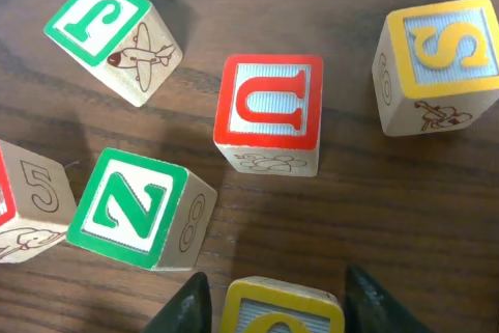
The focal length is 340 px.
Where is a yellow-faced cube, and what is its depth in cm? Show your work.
Position in the image: (283, 316)
Endpoints: (222, 320), (344, 320)
Size in pixels = 344 - 222 = 122 px
Physical size: about 2.9 cm
Depth = focal length * physical size / size in pixels = 340 * 2.9 / 122 = 8.1 cm
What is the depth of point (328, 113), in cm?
12.7
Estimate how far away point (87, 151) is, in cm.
13.6
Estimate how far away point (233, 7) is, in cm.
14.6
